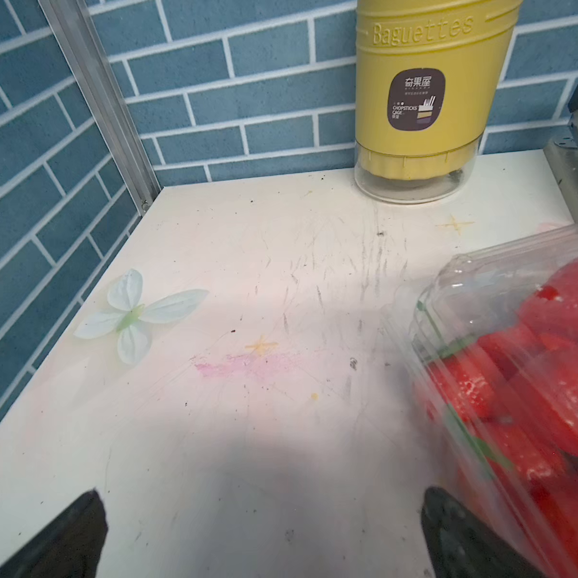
Operator: Find the gripper displacement, left-right and up-down in the camera view, that aligns it with the sticker located at (x=418, y=85).
A. left 11.3 centimeters, then up 11.8 centimeters B. right 11.3 centimeters, then up 11.8 centimeters C. right 11.3 centimeters, then down 11.8 centimeters D. left 11.3 centimeters, then down 11.8 centimeters
Robot: B. right 11.3 centimeters, then up 11.8 centimeters
Operator: What is the projected distance from the fingertips to the sticker located at (x=418, y=85) along the approach direction?
A. 44.1 centimeters B. 21.4 centimeters
Robot: B. 21.4 centimeters
